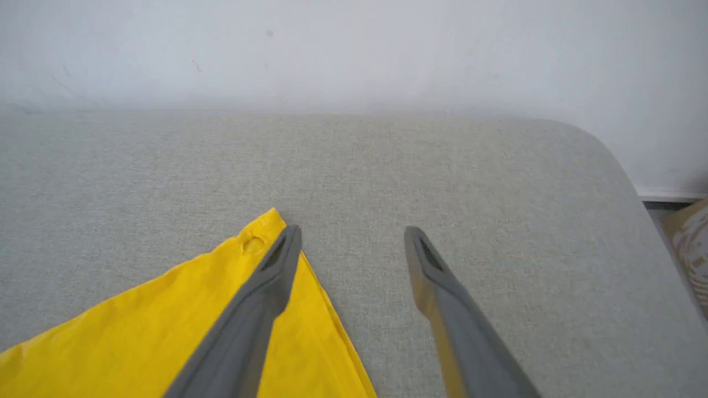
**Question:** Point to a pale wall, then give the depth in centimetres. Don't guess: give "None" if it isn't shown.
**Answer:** (354, 49), 36.3 centimeters

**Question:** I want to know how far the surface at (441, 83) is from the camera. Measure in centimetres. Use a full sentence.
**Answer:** The surface at (441, 83) appears at a camera distance of 40.2 centimeters.

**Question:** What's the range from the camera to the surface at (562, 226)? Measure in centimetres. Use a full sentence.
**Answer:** From the look of it, the surface at (562, 226) is 25.6 centimeters from the camera.

